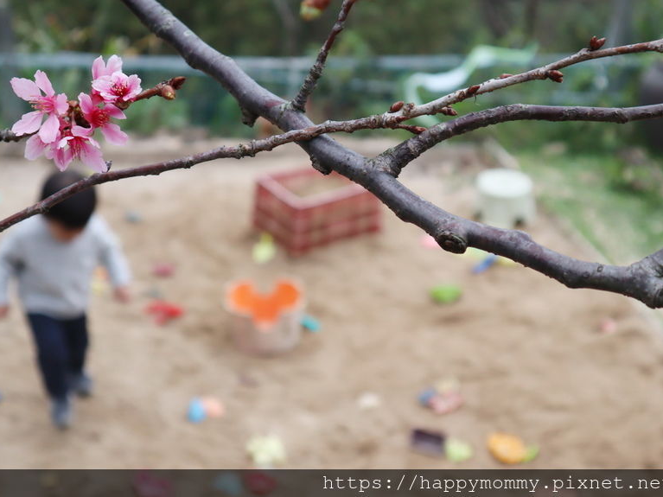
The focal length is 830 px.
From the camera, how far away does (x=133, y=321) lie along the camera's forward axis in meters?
4.70

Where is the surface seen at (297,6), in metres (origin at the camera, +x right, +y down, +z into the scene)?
(-0.44, -3.12, 10.69)

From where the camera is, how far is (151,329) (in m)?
4.62

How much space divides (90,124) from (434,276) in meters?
4.33

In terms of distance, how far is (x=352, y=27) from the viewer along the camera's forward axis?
1149 centimetres

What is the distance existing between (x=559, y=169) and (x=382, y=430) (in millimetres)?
3795

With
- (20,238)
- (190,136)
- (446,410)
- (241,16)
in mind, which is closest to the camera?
(20,238)

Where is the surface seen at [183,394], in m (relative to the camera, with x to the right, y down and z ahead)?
(-0.74, 0.73, 4.11)

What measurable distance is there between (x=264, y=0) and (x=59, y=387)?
7.66 metres

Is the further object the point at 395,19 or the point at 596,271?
the point at 395,19

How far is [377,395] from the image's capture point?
4.19 meters

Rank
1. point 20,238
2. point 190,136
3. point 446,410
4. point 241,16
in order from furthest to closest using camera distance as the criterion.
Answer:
point 241,16 → point 190,136 → point 446,410 → point 20,238

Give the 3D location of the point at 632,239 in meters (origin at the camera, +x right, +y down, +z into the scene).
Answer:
(2.06, -0.06, 5.72)

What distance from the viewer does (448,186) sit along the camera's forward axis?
6.64m

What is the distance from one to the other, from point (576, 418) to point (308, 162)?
345cm

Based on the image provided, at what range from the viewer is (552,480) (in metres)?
3.63

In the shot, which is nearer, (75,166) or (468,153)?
(75,166)

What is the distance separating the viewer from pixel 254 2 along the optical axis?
10.2 m

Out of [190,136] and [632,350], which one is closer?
[632,350]

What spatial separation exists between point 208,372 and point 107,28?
288 inches

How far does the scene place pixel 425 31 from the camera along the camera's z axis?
11758 millimetres

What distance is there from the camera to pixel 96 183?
0.98 m

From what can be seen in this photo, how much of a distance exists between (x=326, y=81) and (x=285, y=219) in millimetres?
2680
